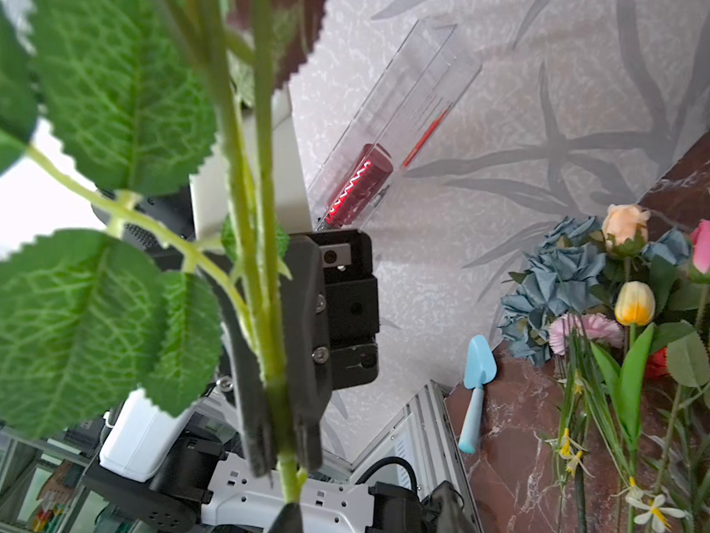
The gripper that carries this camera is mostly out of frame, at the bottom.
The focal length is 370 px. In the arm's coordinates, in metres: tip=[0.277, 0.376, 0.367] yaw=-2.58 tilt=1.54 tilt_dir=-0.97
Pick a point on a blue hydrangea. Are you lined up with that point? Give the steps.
Blue hydrangea: pixel (558, 278)
Spot straight below the gripper: (369, 518)
Error right in the image ≈ 0.061 m
Error up in the image ≈ 0.321 m
Image right, in the arm's axes = (cos(yaw), sin(yaw)) = (cos(-2.58), sin(-2.58)) = (-0.846, -0.533)
Image up, in the arm's axes = (-sin(yaw), cos(yaw)) = (0.533, -0.846)
Move = error right · image right + error up · image up = 0.061 · (-0.846, -0.533) + 0.321 · (0.533, -0.846) = (0.119, -0.304) m
Goal = tip + move = (0.277, 0.376) + (0.119, -0.304) = (0.396, 0.072) m
Distance to move = √(0.119² + (-0.304)²) = 0.326 m
Lined up (within 0.02 m)? 0.326 ≥ 0.02, so no
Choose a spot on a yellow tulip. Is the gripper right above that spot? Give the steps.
Yellow tulip: pixel (635, 304)
Spot straight below the gripper: (369, 518)
Error right in the image ≈ 0.093 m
Error up in the image ≈ 0.279 m
Image right, in the arm's axes = (cos(yaw), sin(yaw)) = (cos(-2.58), sin(-2.58)) = (-0.846, -0.533)
Image up, in the arm's axes = (-sin(yaw), cos(yaw)) = (0.533, -0.846)
Move = error right · image right + error up · image up = 0.093 · (-0.846, -0.533) + 0.279 · (0.533, -0.846) = (0.070, -0.286) m
Goal = tip + move = (0.277, 0.376) + (0.070, -0.286) = (0.347, 0.090) m
Distance to move = √(0.070² + (-0.286)²) = 0.294 m
Lined up (within 0.02 m)? 0.294 ≥ 0.02, so no
